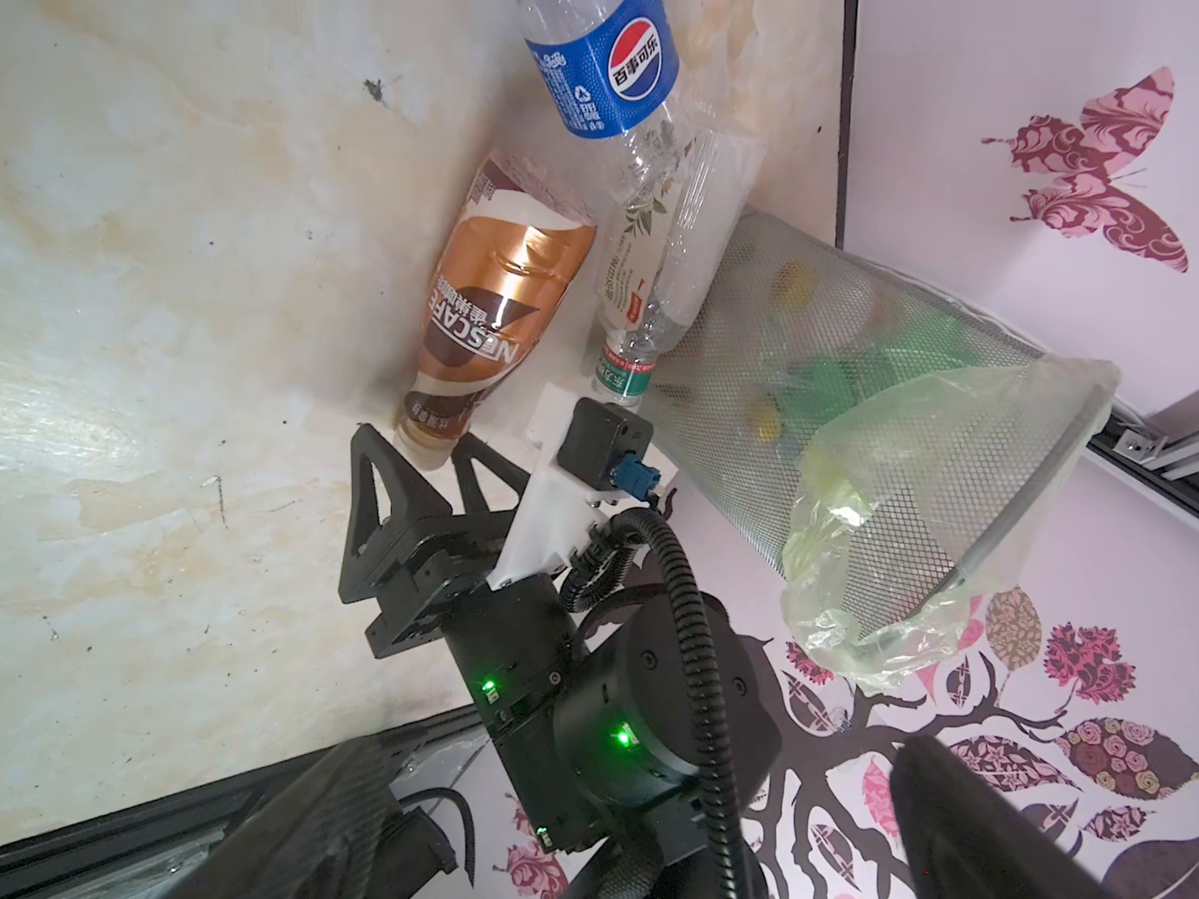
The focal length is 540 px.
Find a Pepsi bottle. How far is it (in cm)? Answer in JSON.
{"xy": [601, 45], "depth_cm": 20.9}
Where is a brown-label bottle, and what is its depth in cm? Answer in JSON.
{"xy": [515, 254], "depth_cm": 23.5}
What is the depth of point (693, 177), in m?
0.306
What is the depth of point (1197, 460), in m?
0.541
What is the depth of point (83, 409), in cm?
20.3
